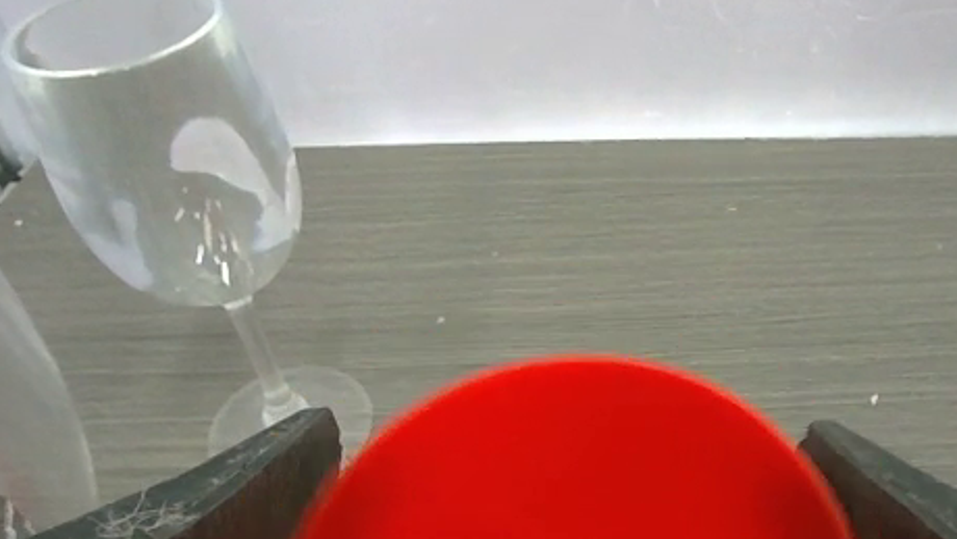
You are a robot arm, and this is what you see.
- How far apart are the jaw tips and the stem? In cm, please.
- roughly 22.2 cm
